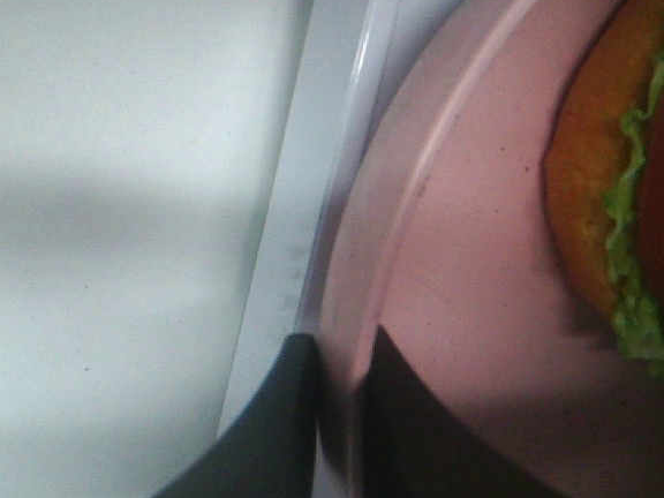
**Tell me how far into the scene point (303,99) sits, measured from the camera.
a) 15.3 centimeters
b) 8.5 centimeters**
a)

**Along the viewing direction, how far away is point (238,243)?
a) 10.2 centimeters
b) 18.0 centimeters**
b)

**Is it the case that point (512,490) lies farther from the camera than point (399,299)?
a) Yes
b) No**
b)

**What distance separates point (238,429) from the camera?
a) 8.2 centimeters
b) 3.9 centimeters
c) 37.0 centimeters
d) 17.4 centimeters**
a)

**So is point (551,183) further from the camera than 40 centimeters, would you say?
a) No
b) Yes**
a)

